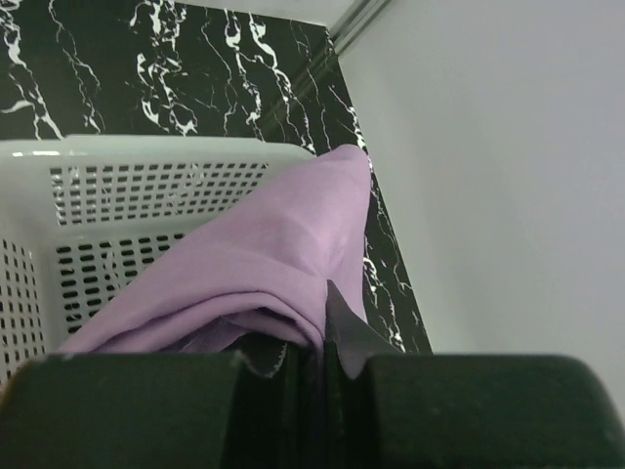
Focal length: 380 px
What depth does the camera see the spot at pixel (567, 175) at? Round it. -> The range from the camera to the spot at pixel (567, 175) is 0.37 m.
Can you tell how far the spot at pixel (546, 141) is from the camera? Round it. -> The spot at pixel (546, 141) lies at roughly 0.38 m from the camera.
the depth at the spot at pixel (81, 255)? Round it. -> By my estimate, the spot at pixel (81, 255) is 0.32 m from the camera.
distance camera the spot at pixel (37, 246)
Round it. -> From the viewpoint of this photo, the spot at pixel (37, 246) is 0.29 m away.
